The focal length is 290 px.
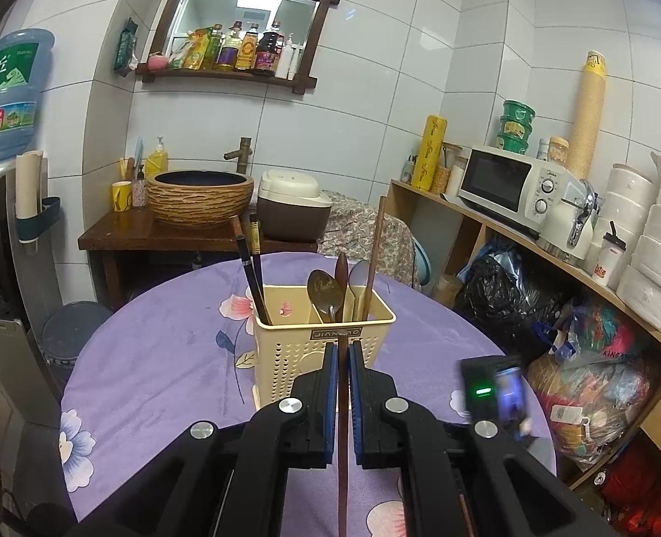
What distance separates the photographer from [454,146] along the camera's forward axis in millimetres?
1140

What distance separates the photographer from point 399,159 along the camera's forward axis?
136.5cm

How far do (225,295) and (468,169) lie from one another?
1.043 meters

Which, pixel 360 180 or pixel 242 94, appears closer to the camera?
pixel 242 94

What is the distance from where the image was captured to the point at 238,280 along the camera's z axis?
1.897 ft

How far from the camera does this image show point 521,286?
73.5 cm

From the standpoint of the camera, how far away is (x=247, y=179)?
959 mm

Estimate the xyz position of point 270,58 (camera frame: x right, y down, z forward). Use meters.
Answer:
(-0.239, -0.806, 0.862)

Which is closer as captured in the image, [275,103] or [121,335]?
[121,335]

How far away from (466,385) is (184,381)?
1.103ft

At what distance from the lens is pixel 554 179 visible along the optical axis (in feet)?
2.212

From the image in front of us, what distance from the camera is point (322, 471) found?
0.258m

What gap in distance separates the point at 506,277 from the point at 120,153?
4.881ft

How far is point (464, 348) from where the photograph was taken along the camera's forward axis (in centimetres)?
51.1

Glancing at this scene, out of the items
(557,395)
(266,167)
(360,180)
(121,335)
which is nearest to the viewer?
(121,335)

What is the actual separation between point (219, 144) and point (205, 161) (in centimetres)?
9.7

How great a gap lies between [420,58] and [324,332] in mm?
1503

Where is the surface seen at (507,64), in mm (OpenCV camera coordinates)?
(802, -966, 880)

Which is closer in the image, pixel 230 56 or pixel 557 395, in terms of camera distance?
pixel 557 395

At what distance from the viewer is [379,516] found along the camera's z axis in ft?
0.696

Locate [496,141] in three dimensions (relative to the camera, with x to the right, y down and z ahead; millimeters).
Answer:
(688, -542, 969)

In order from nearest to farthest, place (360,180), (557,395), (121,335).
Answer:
(121,335) → (557,395) → (360,180)

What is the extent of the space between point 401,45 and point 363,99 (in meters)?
0.380
